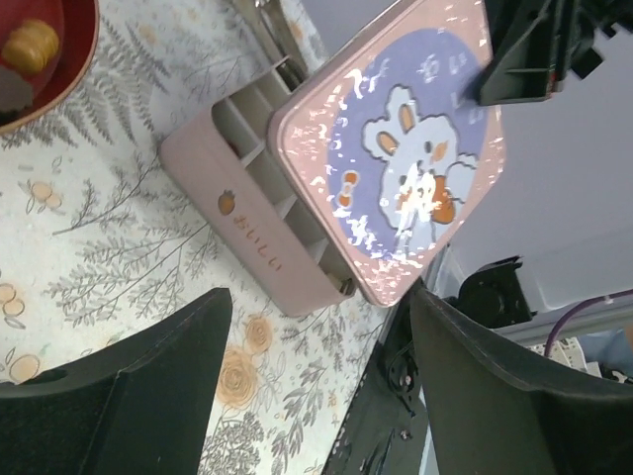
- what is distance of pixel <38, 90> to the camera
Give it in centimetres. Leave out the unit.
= 23.9
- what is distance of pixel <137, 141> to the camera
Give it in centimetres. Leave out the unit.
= 29.9
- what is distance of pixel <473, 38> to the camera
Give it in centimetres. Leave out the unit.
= 28.4
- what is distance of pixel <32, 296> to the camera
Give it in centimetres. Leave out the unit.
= 21.1
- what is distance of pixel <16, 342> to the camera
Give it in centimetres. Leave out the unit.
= 19.9
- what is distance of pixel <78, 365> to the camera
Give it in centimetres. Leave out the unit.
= 8.2
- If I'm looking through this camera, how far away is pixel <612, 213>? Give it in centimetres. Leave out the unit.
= 67.3
